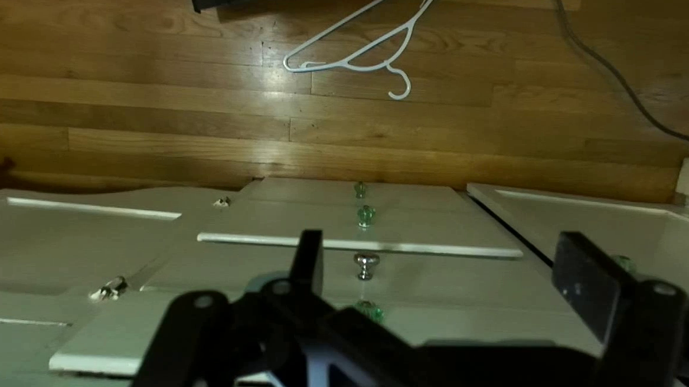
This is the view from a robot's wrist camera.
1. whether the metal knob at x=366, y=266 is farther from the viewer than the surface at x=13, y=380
yes
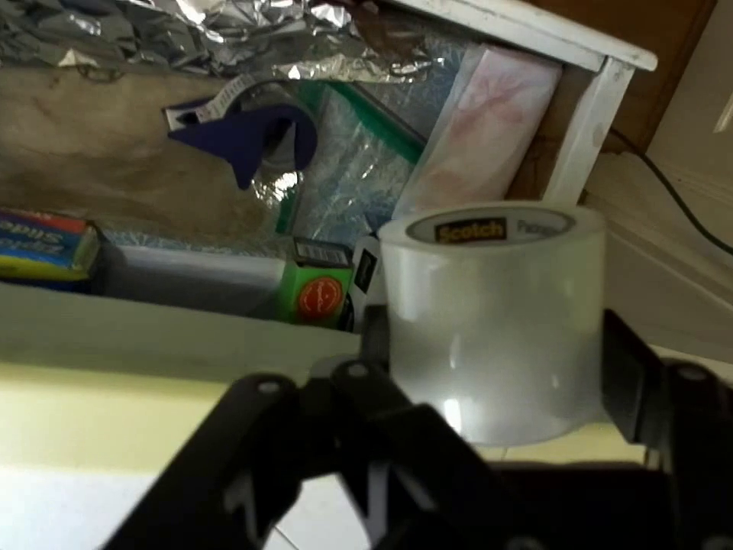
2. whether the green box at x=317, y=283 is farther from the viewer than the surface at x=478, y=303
yes
